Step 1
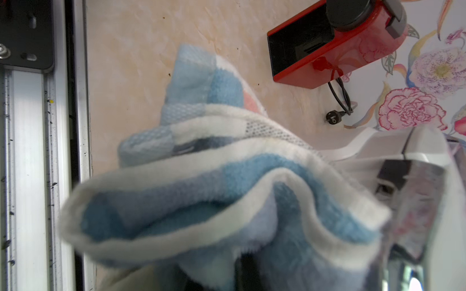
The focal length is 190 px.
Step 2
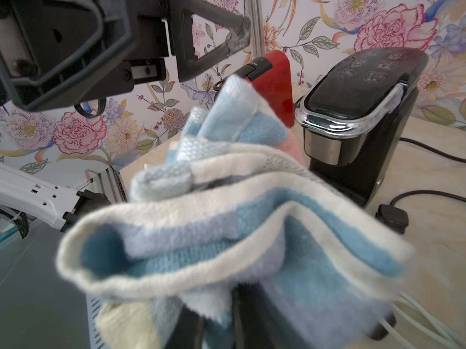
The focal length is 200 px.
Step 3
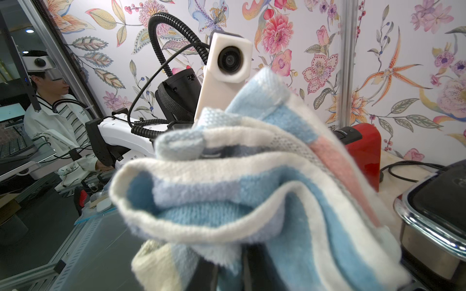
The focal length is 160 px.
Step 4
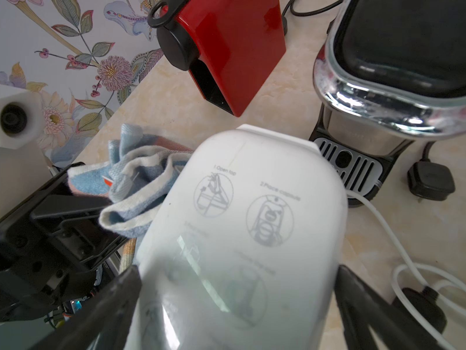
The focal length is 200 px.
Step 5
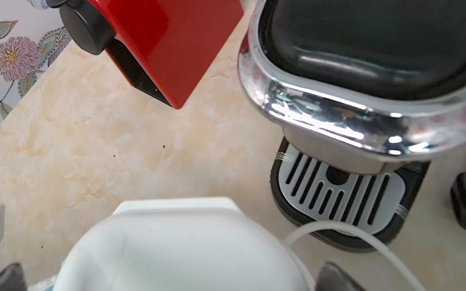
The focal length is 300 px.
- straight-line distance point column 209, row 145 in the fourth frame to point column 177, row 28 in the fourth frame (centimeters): 21.5
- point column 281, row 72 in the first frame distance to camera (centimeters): 41.8
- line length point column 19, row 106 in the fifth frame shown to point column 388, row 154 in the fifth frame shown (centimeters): 59.8
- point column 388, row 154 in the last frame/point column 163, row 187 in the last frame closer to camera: point column 388, row 154 in the last frame
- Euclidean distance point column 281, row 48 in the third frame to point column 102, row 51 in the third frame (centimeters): 68.7
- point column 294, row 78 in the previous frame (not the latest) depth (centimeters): 39.0
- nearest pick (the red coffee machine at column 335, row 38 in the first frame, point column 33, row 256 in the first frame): point column 33, row 256 in the first frame
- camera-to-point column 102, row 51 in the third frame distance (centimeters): 60.0
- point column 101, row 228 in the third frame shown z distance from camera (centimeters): 67.9
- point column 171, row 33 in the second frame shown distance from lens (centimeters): 15.8
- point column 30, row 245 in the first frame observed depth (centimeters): 15.9
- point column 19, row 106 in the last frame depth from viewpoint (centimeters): 49.6
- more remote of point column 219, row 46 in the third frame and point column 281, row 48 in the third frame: point column 281, row 48 in the third frame
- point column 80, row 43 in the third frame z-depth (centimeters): 58.5
